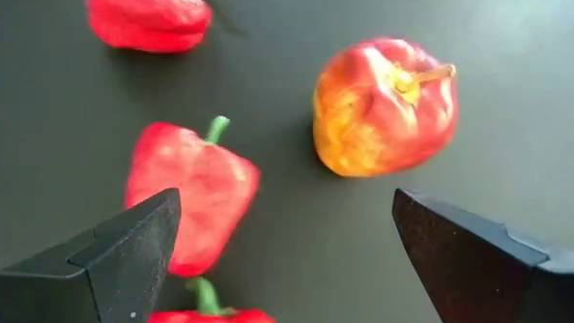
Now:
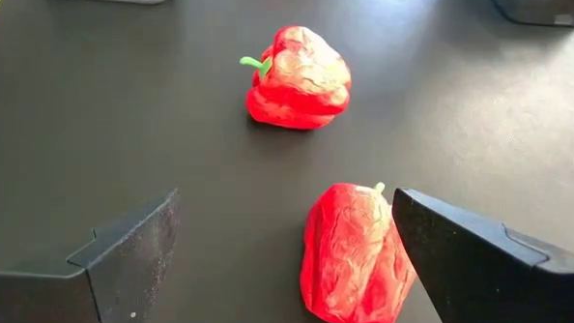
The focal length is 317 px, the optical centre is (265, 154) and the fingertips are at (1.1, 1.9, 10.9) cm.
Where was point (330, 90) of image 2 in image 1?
[178, 5]
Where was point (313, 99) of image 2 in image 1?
[159, 18]
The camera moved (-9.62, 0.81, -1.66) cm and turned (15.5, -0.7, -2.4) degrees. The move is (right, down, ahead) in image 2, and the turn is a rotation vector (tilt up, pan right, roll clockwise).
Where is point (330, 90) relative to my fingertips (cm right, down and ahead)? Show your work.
In image 1: (178, 5)
Lens distortion: small
Without the rotation = (178, 5) rotated by (-15.5, 0.7, 2.4) degrees = (193, 97)
Disparity in x = 193 − 330 = -137 px
Pixels from centre = 193 − 265 = -72 px
Depth = (focal length × move right − pixels from centre × move ahead) ÷ disparity = (317 × (-9.62) − (-72) × (-1.66)) ÷ (-137) = (-3049.54 − 119.52) ÷ (-137) = -3169.06 ÷ (-137) = 23.1 cm
Right of the camera = (x − centre x) × depth ÷ focal length = (330 − 265) × 23.1 ÷ 317 = 4.7 cm
Down from the camera = (y − centre y) × depth ÷ focal length = (90 − 154) × 23.1 ÷ 317 = -4.7 cm
Offset = (right, down, depth) − fingertips = (4.7, -4.7, 23.1) − (1.1, 1.9, 10.9) = (3.6, -6.6, 12.2) cm
Is that point where the fingertips would close? no
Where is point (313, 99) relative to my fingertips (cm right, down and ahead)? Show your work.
In image 1: (159, 18)
Lens distortion: small
Without the rotation = (159, 18) rotated by (-15.5, 0.7, 2.4) degrees = (175, 108)
Disparity in x = 175 − 313 = -138 px
Pixels from centre = 175 − 265 = -90 px
Depth = (focal length × move right − pixels from centre × move ahead) ÷ disparity = (317 × (-9.62) − (-90) × (-1.66)) ÷ (-138) = (-3049.54 − 149.4) ÷ (-138) = -3198.94 ÷ (-138) = 23.2 cm
Right of the camera = (x − centre x) × depth ÷ focal length = (313 − 265) × 23.2 ÷ 317 = 3.5 cm
Down from the camera = (y − centre y) × depth ÷ focal length = (99 − 154) × 23.2 ÷ 317 = -4.0 cm
Offset = (right, down, depth) − fingertips = (3.5, -4.0, 23.2) − (1.1, 1.9, 10.9) = (2.4, -5.9, 12.3) cm
Is that point where the fingertips would close? no
